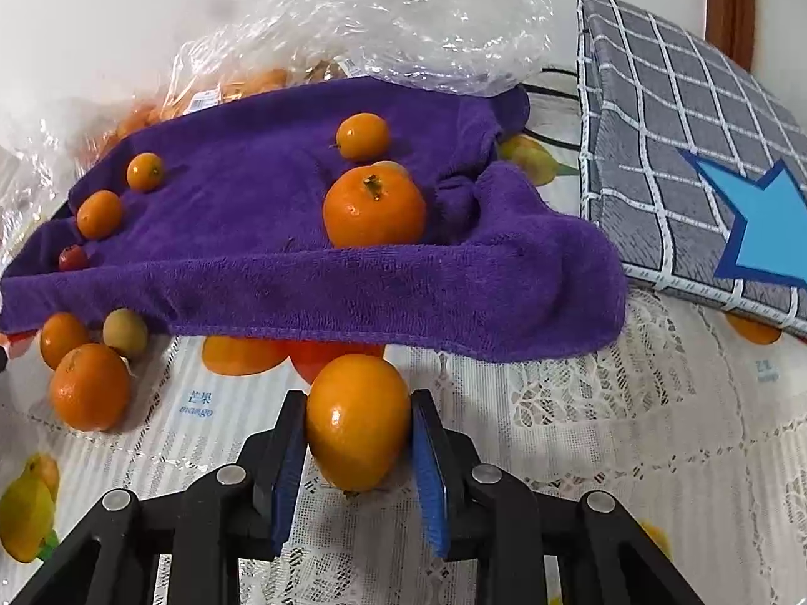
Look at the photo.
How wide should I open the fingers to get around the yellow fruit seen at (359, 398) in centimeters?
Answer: 3.0
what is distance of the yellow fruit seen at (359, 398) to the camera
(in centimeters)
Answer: 10.4
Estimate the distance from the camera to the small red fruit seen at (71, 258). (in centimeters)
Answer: 21.1
